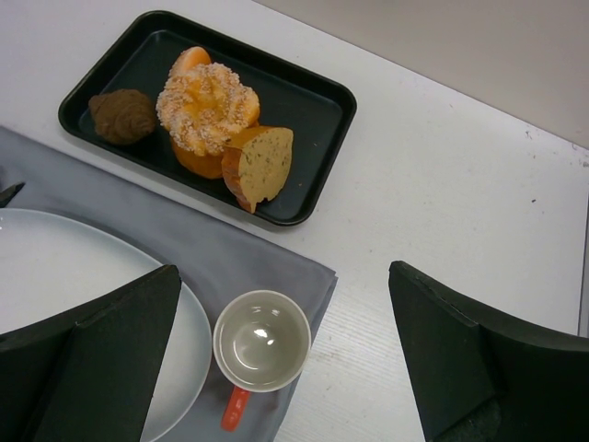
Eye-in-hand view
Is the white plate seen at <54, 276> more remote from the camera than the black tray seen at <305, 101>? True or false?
false
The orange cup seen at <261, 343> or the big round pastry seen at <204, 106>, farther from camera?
the big round pastry
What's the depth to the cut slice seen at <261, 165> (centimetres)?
40.6 cm
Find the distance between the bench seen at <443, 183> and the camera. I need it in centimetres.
51.3 cm
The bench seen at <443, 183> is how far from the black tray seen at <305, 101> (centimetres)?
23.1 cm
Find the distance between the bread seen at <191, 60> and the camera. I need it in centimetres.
46.4 cm
